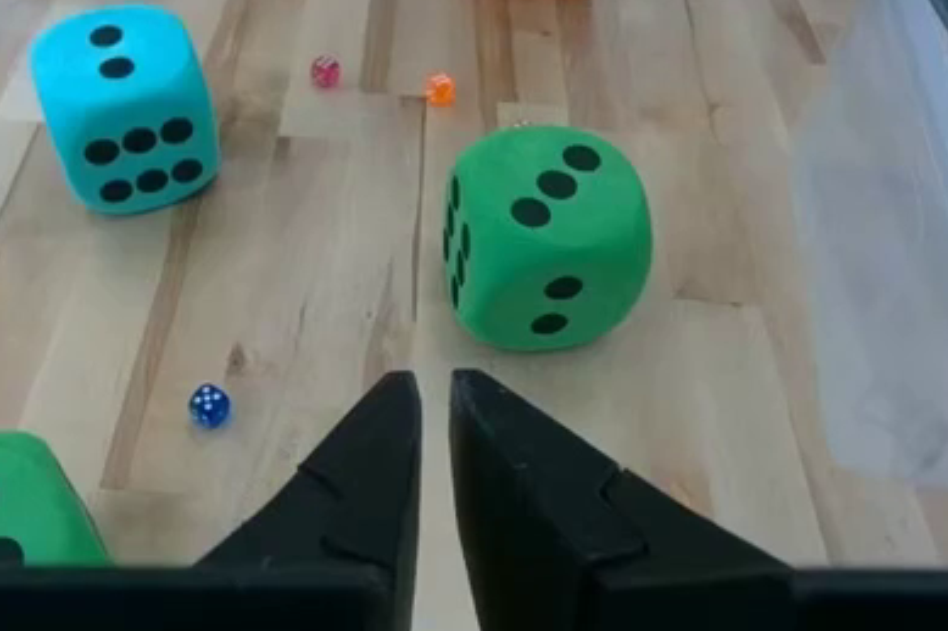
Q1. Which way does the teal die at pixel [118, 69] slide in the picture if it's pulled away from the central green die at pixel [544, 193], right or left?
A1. Left

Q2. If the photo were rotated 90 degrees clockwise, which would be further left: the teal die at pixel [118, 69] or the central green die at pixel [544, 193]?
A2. The central green die

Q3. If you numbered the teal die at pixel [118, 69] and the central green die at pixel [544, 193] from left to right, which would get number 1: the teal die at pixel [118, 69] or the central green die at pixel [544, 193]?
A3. The teal die

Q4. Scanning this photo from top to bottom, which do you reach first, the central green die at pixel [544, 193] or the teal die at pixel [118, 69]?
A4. The teal die

